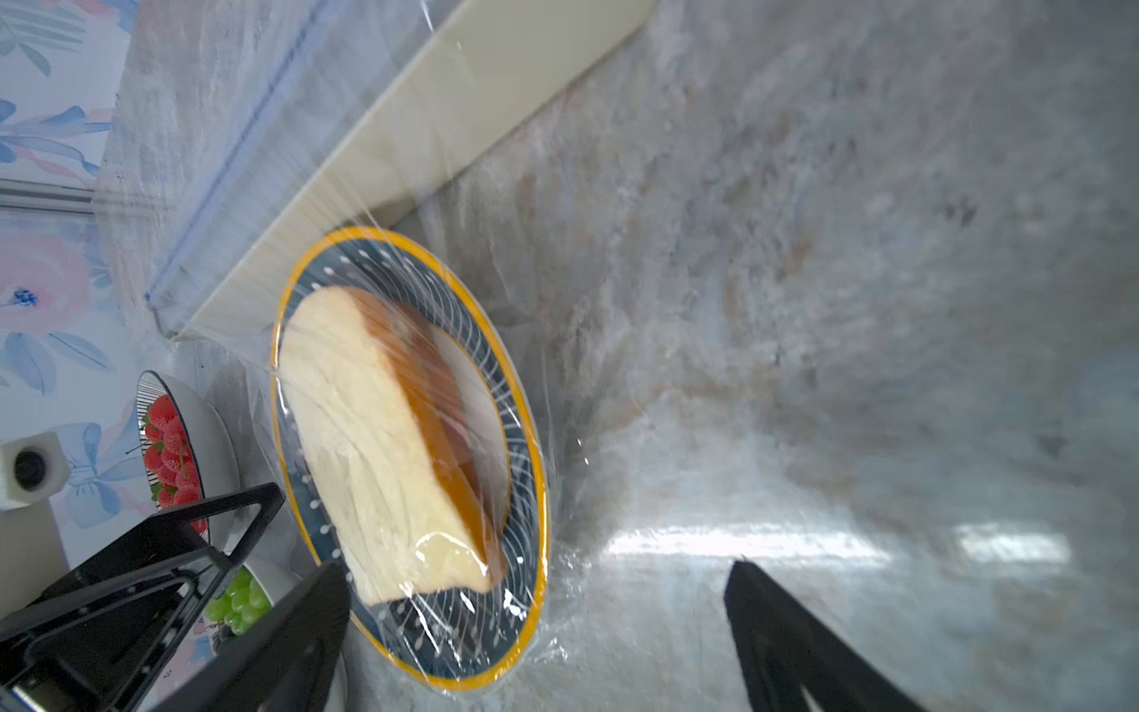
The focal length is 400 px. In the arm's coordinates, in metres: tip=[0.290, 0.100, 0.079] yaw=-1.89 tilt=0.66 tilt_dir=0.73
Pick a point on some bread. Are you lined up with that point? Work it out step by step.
Bread: at (417, 535)
Where the gripper would land, going straight down: (652, 473)
Error right in the image ≈ -0.093 m
Error up in the image ≈ -0.037 m
Image right, in the arm's axes = (cos(yaw), sin(yaw)) = (cos(-1.89), sin(-1.89)) = (-0.314, -0.949)
Image up, in the arm's axes = (-sin(yaw), cos(yaw)) = (0.949, -0.314)
Move = error right × image right + error up × image up = -0.093 × (-0.314, -0.949) + (-0.037) × (0.949, -0.314) = (-0.006, 0.100) m
Target = tip + move = (0.290, 0.100) + (-0.006, 0.100) = (0.284, 0.200) m
Length of the move = √((-0.006)² + 0.100²) = 0.100 m
Lined up (within 0.02 m)? 0.100 ≥ 0.02, so no
